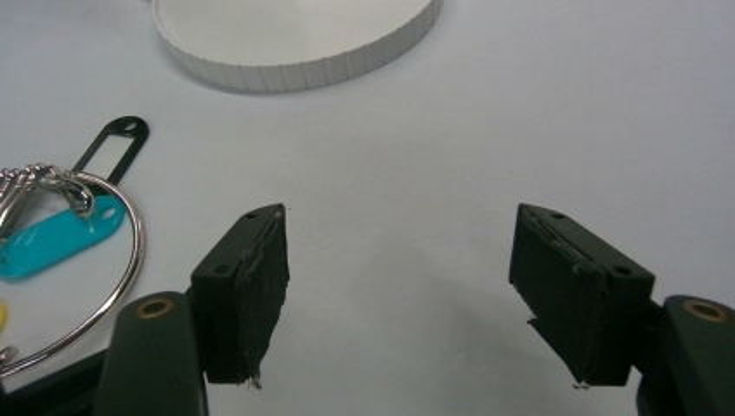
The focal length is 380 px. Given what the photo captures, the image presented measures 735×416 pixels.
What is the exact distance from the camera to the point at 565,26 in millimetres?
199

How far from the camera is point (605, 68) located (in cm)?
18.1

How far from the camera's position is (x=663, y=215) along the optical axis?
0.456 feet

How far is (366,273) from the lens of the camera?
0.136 m

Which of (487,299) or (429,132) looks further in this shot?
(429,132)

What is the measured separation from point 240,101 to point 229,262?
0.456 ft

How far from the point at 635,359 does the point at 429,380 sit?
6.2 centimetres

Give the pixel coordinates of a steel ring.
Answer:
[130, 260]

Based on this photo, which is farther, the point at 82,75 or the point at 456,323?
the point at 82,75

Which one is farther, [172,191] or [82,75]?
[82,75]

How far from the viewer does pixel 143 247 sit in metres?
0.147

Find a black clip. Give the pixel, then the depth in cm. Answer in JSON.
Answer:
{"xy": [111, 143], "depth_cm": 17.7}

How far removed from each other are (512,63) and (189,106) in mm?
162

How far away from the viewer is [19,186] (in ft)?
0.514

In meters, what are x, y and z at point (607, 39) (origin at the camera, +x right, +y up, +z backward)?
(0.123, 0.086, -0.191)

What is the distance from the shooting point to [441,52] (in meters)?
0.195

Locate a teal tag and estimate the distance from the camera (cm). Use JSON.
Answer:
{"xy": [54, 240], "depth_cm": 14.8}

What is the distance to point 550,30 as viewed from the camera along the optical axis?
0.198 meters

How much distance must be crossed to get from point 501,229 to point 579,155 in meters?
0.050

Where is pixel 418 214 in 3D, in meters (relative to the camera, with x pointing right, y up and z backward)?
(0.020, -0.003, -0.147)
